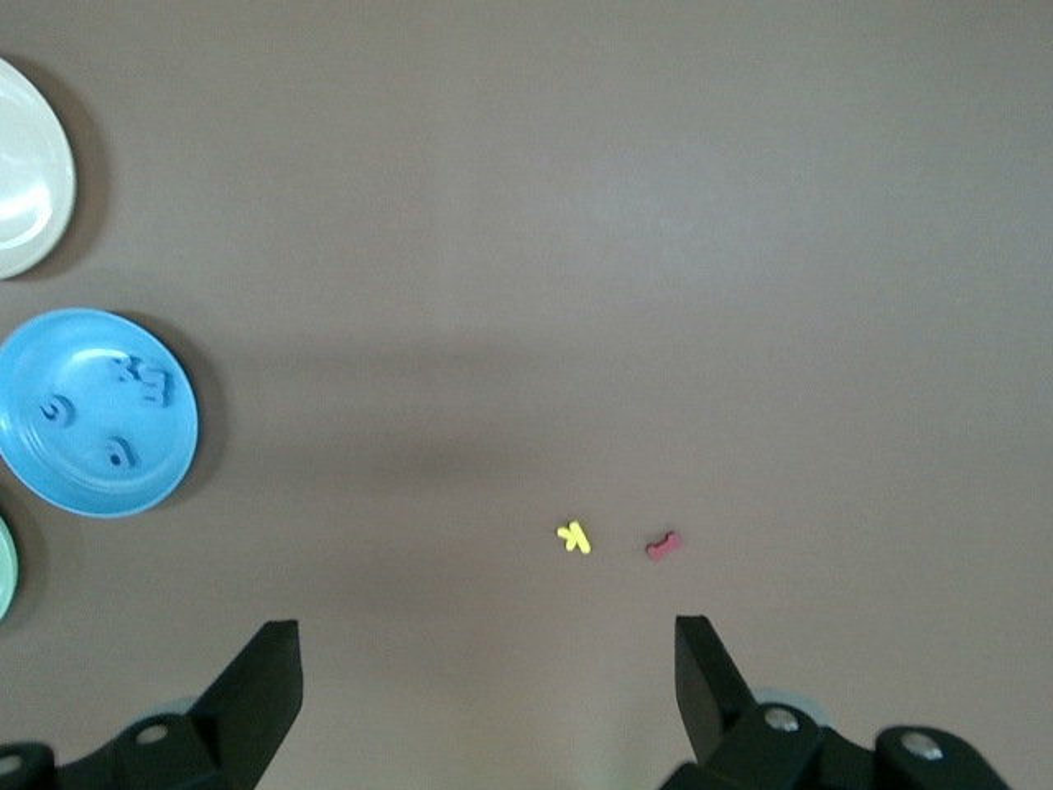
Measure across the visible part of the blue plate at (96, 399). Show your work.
Real size ≈ 19.7 cm
Edge pixels: (99, 311), (99, 515)
Size in the image = 515 - 311 = 204 px
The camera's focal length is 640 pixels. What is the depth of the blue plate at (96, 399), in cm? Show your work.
Depth = focal length · real size / size in the image = 640 · 19.7 / 204 = 61.8 cm
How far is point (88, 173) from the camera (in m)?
0.573
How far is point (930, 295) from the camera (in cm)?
56.8
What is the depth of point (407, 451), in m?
0.612
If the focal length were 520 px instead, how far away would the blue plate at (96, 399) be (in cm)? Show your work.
Depth = focal length · real size / size in the image = 520 · 19.7 / 204 = 50.2 cm
